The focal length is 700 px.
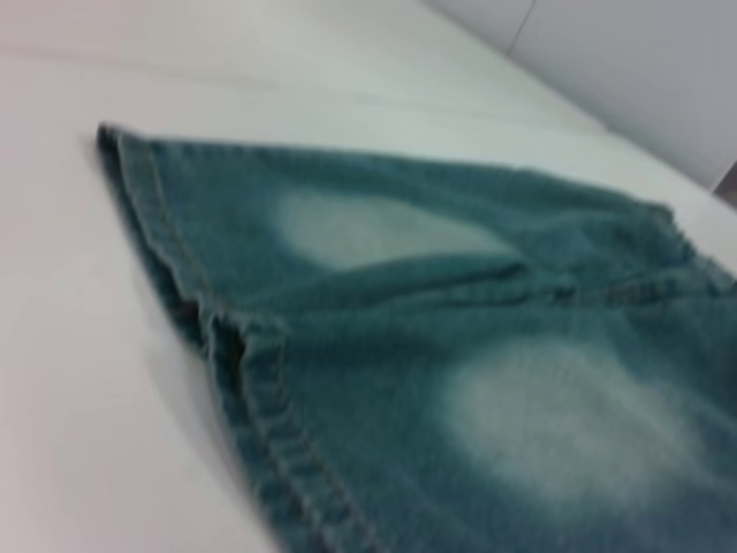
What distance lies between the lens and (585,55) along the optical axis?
1003 millimetres

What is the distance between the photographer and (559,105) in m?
0.935

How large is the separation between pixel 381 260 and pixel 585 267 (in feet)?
0.519

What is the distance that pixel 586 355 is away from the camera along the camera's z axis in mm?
380

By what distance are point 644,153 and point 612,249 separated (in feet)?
1.464

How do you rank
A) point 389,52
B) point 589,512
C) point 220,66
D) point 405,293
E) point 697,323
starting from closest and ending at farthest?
1. point 589,512
2. point 405,293
3. point 697,323
4. point 220,66
5. point 389,52

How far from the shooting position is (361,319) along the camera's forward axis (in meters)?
0.309

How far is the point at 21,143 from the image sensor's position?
35.7 cm

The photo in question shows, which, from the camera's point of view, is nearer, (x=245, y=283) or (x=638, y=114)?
(x=245, y=283)

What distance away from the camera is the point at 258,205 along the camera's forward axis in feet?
1.290

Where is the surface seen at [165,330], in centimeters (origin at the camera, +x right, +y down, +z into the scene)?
(-7.9, 2.0, 28.5)

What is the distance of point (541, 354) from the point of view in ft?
1.188

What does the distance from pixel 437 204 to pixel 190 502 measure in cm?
30.0

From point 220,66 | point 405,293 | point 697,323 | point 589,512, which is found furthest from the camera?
point 220,66

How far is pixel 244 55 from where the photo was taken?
607 millimetres

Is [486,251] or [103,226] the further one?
[486,251]

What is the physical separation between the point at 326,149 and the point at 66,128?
0.534 ft

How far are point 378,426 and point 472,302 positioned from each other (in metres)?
0.113

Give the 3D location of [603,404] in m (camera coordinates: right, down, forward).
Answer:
(0.121, 0.062, 0.353)

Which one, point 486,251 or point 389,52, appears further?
point 389,52

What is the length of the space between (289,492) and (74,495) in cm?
6.8

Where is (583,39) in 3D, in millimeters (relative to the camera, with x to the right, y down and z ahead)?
(315, -341, 1003)

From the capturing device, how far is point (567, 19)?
101.6 centimetres
